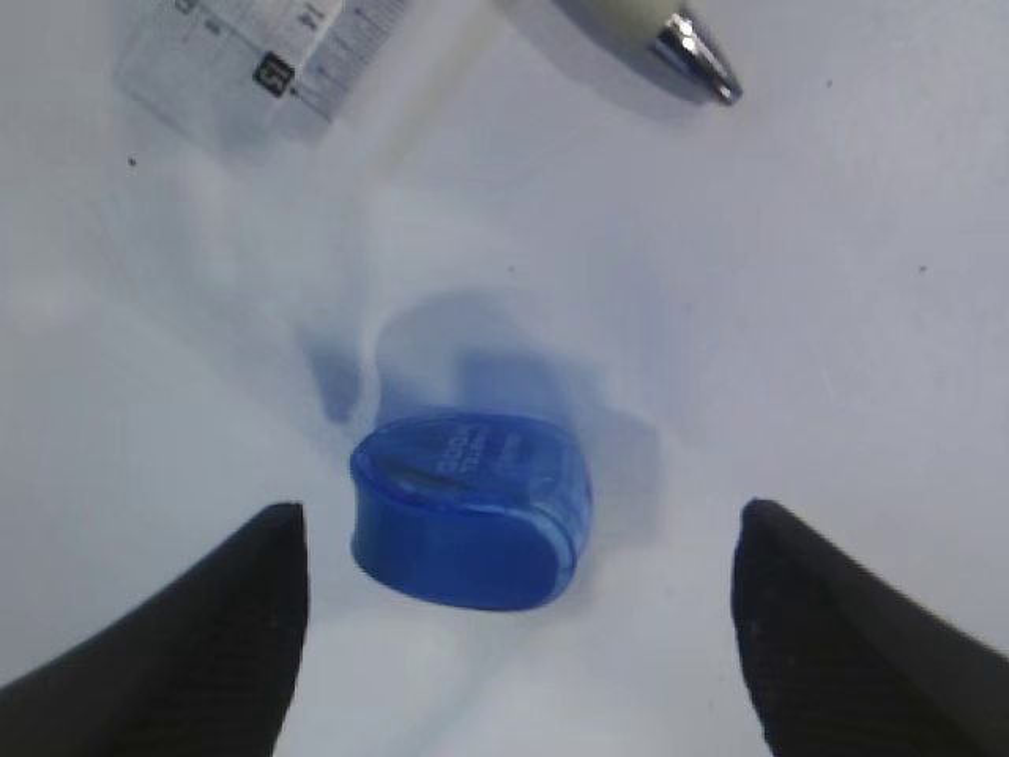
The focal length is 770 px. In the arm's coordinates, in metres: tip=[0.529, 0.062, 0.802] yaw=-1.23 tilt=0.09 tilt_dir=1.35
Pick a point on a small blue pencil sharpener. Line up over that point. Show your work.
Small blue pencil sharpener: at (475, 503)
Spot straight below the gripper: (520, 557)
Gap right in the image ≈ -0.006 m
Gap up in the image ≈ 0.013 m
Image right, in the arm's axes = (cos(yaw), sin(yaw)) = (cos(-1.23), sin(-1.23)) = (0.334, -0.942)
Image up, in the arm's axes = (-sin(yaw), cos(yaw)) = (0.942, 0.334)
Move = gap right · image right + gap up · image up = -0.006 · (0.334, -0.942) + 0.013 · (0.942, 0.334) = (0.010, 0.010) m
New position = tip + move = (0.529, 0.062) + (0.010, 0.010) = (0.539, 0.072) m
Length of the move = √(0.010² + 0.010²) = 0.014 m
Lined up to begin with (within 0.02 m)? 0.014 < 0.02, so yes
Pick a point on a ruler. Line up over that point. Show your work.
Ruler: at (232, 70)
Spot straight below the gripper: (520, 557)
Gap right in the image ≈ -0.049 m
Gap up in the image ≈ 0.071 m
Image right, in the arm's axes = (cos(yaw), sin(yaw)) = (cos(-1.23), sin(-1.23)) = (0.334, -0.942)
Image up, in the arm's axes = (-sin(yaw), cos(yaw)) = (0.942, 0.334)
Move = gap right · image right + gap up · image up = -0.049 · (0.334, -0.942) + 0.071 · (0.942, 0.334) = (0.051, 0.070) m
New position = tip + move = (0.529, 0.062) + (0.051, 0.070) = (0.580, 0.132) m
Length of the move = √(0.051² + 0.070²) = 0.087 m
Lined up to begin with (within 0.02 m)? 0.087 ≥ 0.02, so no
